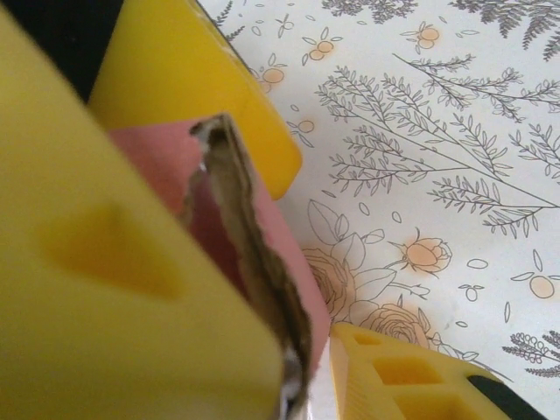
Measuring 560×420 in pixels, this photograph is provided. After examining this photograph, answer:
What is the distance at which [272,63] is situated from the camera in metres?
0.210

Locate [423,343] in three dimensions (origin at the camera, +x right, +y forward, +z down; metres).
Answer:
(0.059, 0.141, 0.055)

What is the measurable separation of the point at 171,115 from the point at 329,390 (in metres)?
0.121

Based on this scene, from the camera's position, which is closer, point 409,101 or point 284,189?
point 284,189

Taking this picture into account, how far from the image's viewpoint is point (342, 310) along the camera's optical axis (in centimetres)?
15.1

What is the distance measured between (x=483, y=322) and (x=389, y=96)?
4.80 inches

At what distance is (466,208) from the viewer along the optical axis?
159 millimetres

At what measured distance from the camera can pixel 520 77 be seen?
0.181 m

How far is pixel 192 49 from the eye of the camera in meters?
0.078

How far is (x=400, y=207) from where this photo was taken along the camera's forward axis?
6.45 inches

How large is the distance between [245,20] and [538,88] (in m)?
0.179

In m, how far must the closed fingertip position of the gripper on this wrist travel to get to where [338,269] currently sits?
0.069

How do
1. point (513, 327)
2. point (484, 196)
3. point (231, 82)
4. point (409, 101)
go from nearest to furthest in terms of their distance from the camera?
point (231, 82) < point (513, 327) < point (484, 196) < point (409, 101)

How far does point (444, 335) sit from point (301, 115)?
0.130 metres

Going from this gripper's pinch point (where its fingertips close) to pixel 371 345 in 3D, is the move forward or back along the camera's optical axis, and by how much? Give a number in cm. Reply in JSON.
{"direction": "back", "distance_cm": 1.7}

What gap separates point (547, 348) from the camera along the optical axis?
0.134m

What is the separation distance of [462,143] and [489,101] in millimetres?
30

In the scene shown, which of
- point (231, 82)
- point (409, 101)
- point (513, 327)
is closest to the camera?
point (231, 82)

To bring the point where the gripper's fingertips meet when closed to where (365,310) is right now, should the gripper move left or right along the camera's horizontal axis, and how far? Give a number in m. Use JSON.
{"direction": "right", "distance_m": 0.035}

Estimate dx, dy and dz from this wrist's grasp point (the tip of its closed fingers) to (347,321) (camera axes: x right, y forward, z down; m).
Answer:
(0.027, 0.055, 0.013)

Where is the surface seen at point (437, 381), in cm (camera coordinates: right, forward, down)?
(2.9, 6.3, 3.2)

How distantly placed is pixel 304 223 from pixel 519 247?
9.6cm

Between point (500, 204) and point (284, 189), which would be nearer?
point (284, 189)

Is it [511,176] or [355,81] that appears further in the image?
[355,81]

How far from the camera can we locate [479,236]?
0.504ft

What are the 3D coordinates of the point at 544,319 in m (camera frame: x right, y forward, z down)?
(0.107, 0.138, 0.045)

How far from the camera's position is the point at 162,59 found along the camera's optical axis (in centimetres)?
8.0
